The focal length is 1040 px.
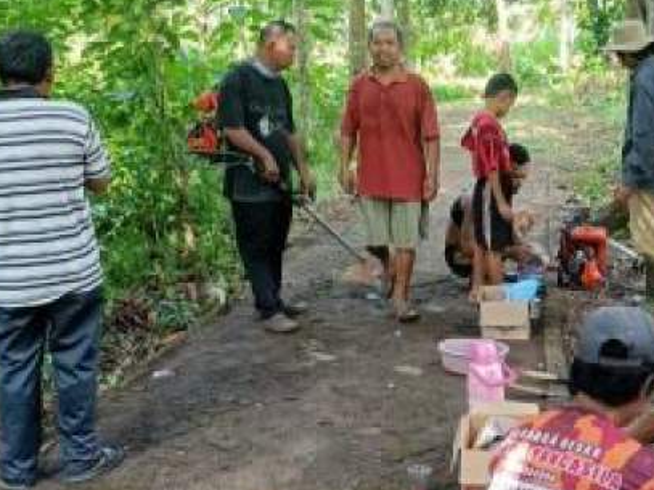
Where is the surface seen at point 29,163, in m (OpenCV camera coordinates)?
(-1.28, -0.35, 4.71)

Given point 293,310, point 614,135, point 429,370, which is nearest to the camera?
point 429,370

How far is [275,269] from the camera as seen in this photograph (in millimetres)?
7335

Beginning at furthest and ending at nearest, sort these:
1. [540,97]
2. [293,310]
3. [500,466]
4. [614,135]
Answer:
[540,97] → [614,135] → [293,310] → [500,466]

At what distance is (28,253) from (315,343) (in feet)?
8.65

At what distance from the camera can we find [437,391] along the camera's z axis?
604cm

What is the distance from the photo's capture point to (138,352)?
7.18 meters

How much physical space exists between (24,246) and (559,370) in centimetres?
320

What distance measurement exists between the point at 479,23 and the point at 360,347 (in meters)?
24.6

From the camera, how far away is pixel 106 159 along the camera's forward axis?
16.5 feet

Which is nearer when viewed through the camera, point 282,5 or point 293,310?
point 293,310

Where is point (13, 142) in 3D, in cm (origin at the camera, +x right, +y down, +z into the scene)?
(-134, -44, 469)

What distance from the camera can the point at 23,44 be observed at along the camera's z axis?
472 centimetres

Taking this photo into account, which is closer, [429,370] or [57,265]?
[57,265]

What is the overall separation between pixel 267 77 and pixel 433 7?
72.4 feet

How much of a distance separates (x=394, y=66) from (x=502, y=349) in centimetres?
212

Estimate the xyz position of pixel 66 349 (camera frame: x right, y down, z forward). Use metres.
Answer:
(-1.19, 0.48, 4.96)

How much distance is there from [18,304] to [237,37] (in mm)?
7208

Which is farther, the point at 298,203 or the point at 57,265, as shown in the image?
the point at 298,203

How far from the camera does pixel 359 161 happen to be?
23.8 feet

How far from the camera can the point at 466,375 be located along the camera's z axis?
6223 mm

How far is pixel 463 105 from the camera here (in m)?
24.3

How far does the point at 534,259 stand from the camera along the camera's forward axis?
8.12m
